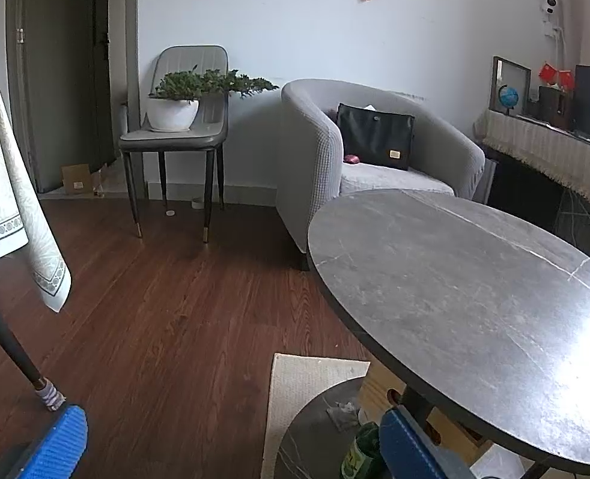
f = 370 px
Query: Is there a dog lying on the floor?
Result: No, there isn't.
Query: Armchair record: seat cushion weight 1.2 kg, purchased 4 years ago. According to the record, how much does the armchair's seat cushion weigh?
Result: 1.2 kg
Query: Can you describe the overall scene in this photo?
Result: This is an indoor living area with a grey oval table in the foreground and a grey armchair holding a black bag behind it. To the left, a potted plant sits on a chair against a pale wall. Blue gripper tips are visible at the bottom edge.
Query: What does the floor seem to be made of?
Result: The floor seems to be made of reddish-brown wood or wood-look planks.
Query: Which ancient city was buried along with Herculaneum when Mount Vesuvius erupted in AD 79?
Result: Pompeii
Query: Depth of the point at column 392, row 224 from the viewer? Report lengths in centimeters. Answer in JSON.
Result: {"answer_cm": 41}
